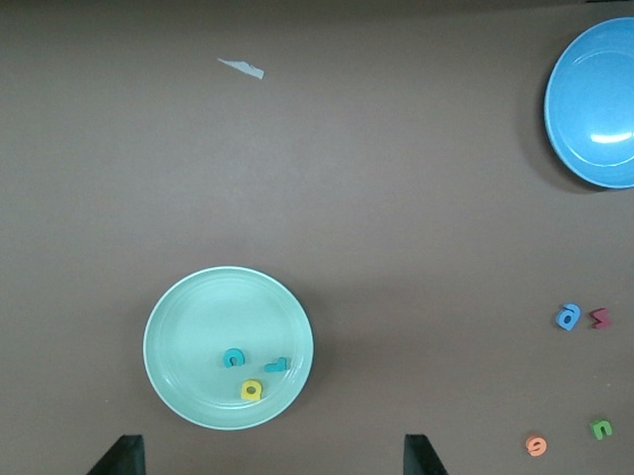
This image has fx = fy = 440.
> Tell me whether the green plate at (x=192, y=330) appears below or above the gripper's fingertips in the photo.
Above
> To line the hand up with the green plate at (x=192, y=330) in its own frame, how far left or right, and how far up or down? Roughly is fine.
Left 125 millimetres / down 33 millimetres
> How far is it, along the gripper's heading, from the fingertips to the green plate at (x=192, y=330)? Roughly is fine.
367 millimetres
